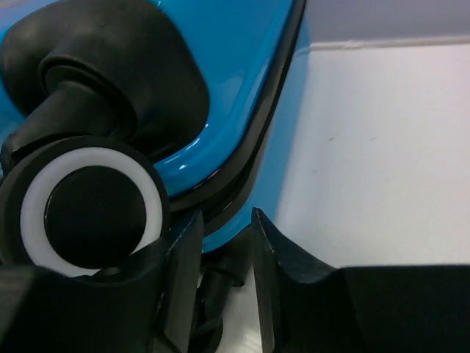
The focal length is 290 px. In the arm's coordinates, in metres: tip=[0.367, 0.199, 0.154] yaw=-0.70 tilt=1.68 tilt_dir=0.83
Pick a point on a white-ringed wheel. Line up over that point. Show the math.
White-ringed wheel: at (88, 209)
Going straight down, the gripper lands at: (282, 311)
Offset right in the picture: about -0.030 m
Offset up in the picture: about -0.029 m (as if seen from straight overhead; perspective puts the point's pixel above the landing spot)
Picture right, in the arm's axes = (cos(yaw), sin(yaw)) = (cos(-0.70), sin(-0.70)) = (0.765, -0.644)
Picture up, in the arm's axes = (-sin(yaw), cos(yaw)) = (0.644, 0.765)
Move = offset right * picture right + offset up * picture up = -0.030 * (0.765, -0.644) + (-0.029) * (0.644, 0.765) = (-0.042, -0.003) m
Target = tip + move = (0.367, 0.199) + (-0.042, -0.003) = (0.325, 0.196) m
Length of the move = sqrt((-0.042)^2 + (-0.003)^2) = 0.042 m
Lined up to begin with (within 0.02 m)? 0.042 >= 0.02, so no
